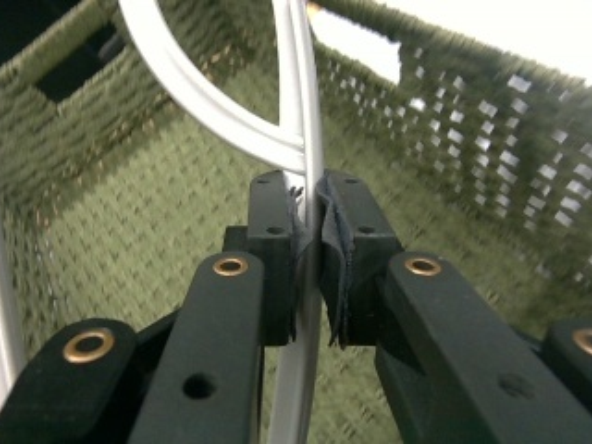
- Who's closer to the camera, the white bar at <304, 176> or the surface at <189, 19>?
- The white bar at <304, 176>.
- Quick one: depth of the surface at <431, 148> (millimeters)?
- 224 millimeters.
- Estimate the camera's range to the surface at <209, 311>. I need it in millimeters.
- 64 millimeters.
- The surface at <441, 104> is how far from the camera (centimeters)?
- 19.0 centimeters.
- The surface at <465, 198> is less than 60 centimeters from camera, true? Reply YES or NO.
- YES.
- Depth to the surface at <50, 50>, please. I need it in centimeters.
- 30.0 centimeters.
